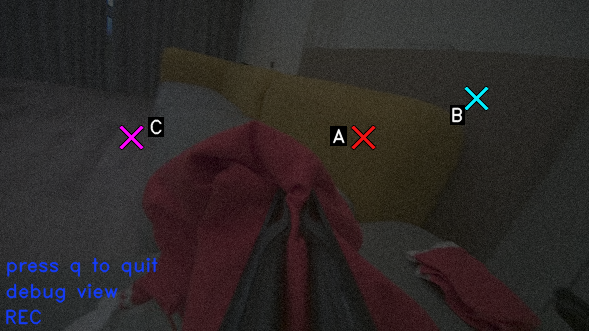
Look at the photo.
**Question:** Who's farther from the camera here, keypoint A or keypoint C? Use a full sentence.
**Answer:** Comparing how far keypoint A and keypoint C are from the camera, the farther is keypoint C.

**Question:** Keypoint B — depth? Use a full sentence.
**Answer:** In this image, the depth of keypoint B is roughly 72.9 centimeters.

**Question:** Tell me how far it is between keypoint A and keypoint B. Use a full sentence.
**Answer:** Measured in 3D, the distance from keypoint A to keypoint B is 40.1 centimeters.

